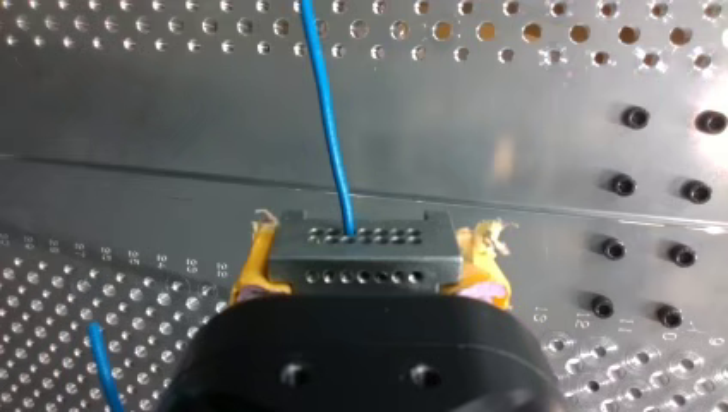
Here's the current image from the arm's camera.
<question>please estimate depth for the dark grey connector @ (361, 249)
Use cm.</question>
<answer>I'd say 11.6 centimeters.</answer>
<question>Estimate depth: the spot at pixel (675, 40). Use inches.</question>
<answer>Its depth is about 8.6 inches.</answer>
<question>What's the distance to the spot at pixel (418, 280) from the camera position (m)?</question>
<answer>Estimated at 0.115 meters.</answer>
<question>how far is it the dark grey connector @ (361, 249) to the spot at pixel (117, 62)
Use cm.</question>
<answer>Estimated: 23.8 centimeters.</answer>
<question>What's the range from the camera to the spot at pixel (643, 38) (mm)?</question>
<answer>Around 221 millimeters.</answer>
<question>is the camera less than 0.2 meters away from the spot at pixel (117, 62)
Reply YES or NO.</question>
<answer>NO</answer>
